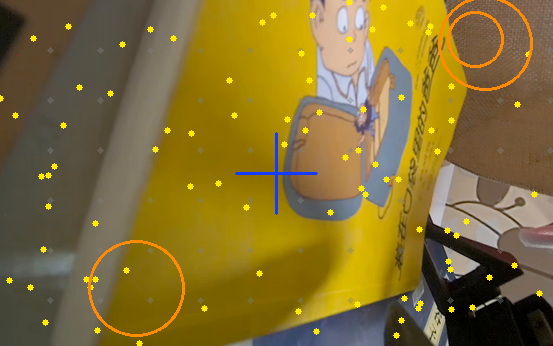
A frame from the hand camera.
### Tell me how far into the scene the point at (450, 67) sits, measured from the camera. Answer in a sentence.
The range from the camera to the point at (450, 67) is 188 mm.

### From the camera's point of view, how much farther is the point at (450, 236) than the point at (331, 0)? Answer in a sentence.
Along the optical axis, the point at (450, 236) lies beyond the point at (331, 0) by 148 mm.

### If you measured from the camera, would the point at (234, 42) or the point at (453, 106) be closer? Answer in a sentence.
Of the point at (234, 42) and the point at (453, 106), the shallower in depth is the point at (234, 42).

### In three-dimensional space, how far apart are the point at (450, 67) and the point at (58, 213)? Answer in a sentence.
As the crow flies, the point at (450, 67) to the point at (58, 213) is 216 mm.

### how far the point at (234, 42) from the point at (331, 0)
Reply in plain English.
Straight-line distance, the point at (234, 42) to the point at (331, 0): 39 mm.

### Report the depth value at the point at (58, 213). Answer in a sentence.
From where the picture was taken, the point at (58, 213) is about 65 mm away.

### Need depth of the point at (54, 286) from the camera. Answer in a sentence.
Seen from the camera, the point at (54, 286) lies at a depth of 68 mm.

